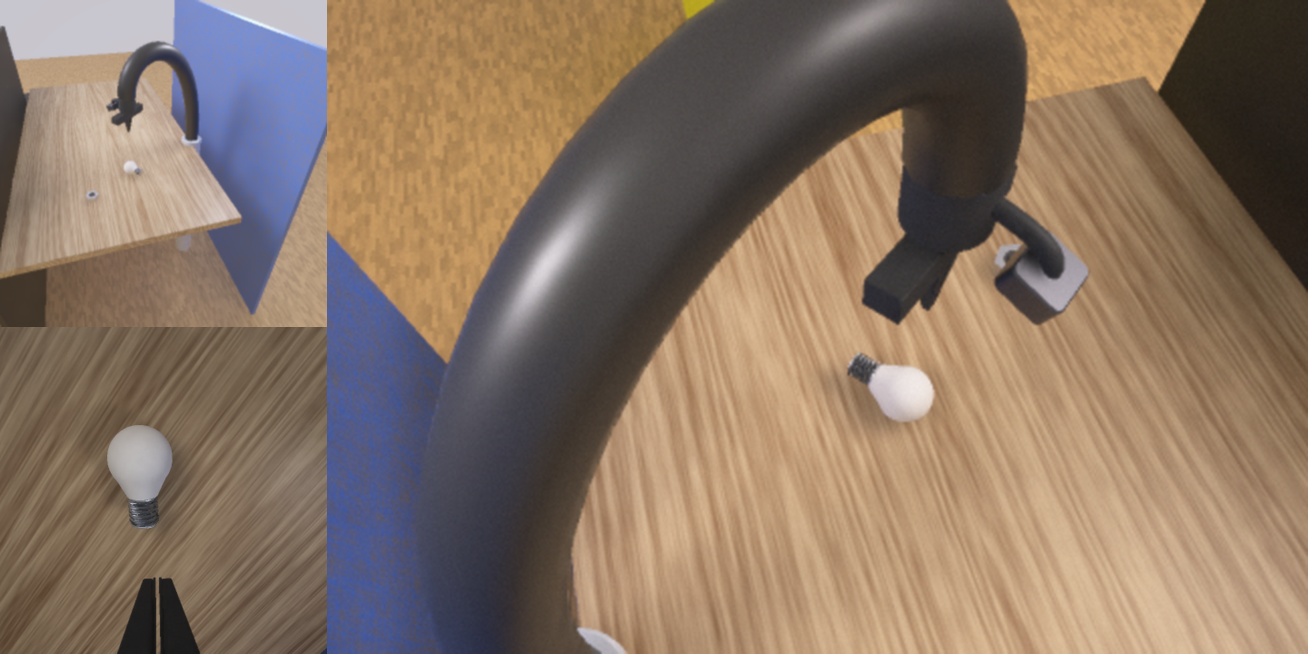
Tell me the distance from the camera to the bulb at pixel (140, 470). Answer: 219 mm.
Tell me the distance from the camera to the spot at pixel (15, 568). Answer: 298 mm.
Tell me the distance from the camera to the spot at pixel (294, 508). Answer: 296 mm.
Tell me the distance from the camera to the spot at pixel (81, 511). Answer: 282 mm.
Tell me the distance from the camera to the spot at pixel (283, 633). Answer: 352 mm.
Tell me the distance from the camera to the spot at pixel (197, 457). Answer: 272 mm.
